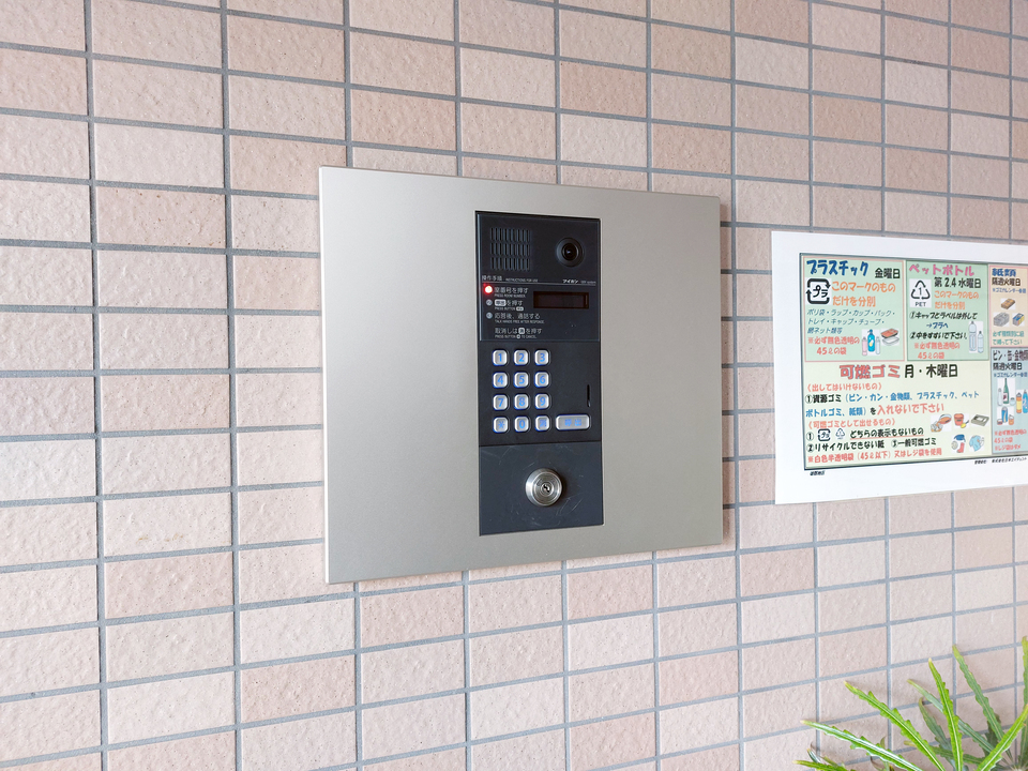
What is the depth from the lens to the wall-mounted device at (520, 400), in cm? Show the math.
Edge pixels: (505, 180), (505, 567)
Real size across the view ~ 37.0 cm
Size in pixels = 567 - 180 = 387 px
Focal length ~ 710 px
Depth = focal length * real size / size in pixels = 710 * 37.0 / 387 = 67.9 cm
